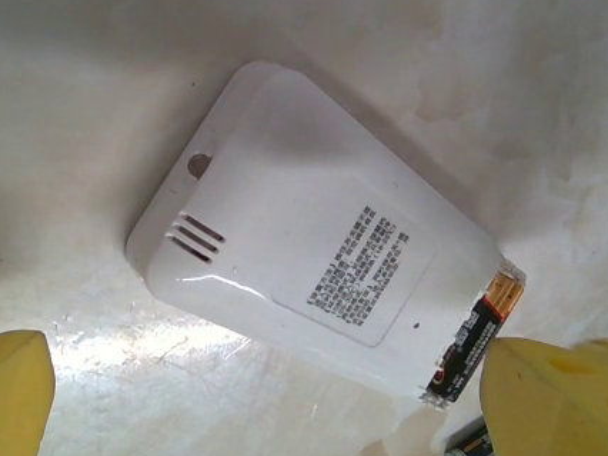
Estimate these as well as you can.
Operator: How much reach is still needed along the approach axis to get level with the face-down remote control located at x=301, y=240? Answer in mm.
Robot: 30 millimeters ahead.
